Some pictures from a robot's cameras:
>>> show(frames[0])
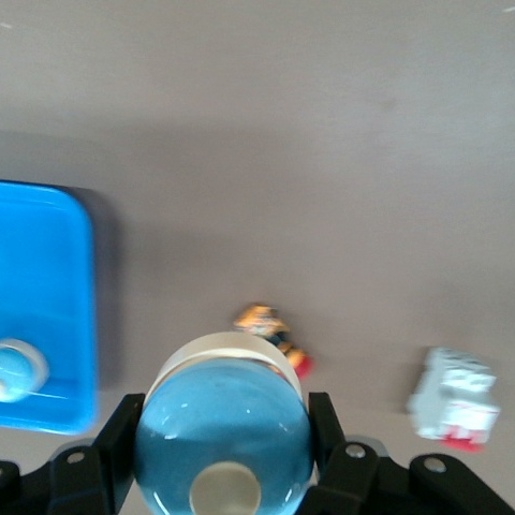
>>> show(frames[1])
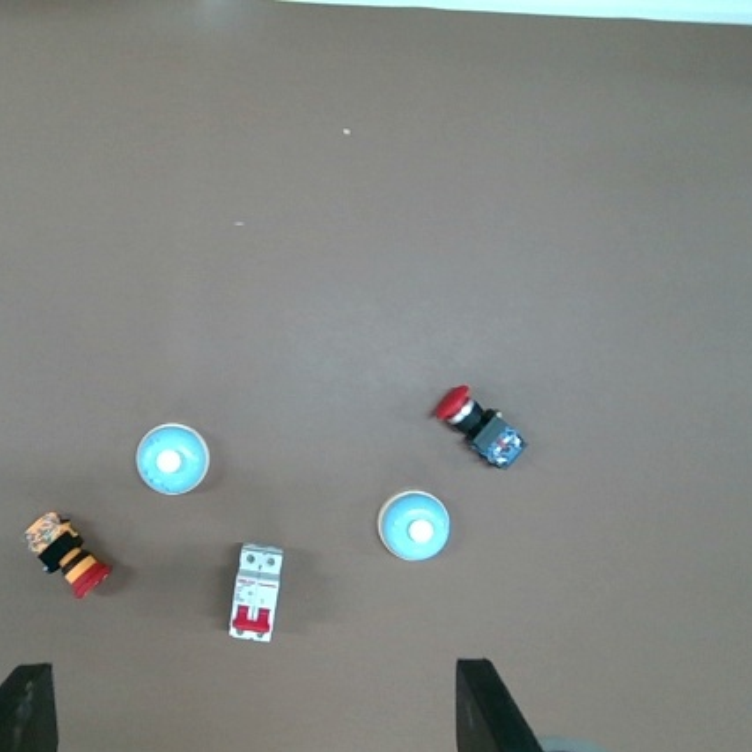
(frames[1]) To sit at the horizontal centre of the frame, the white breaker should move right.
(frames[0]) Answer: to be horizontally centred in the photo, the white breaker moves left.
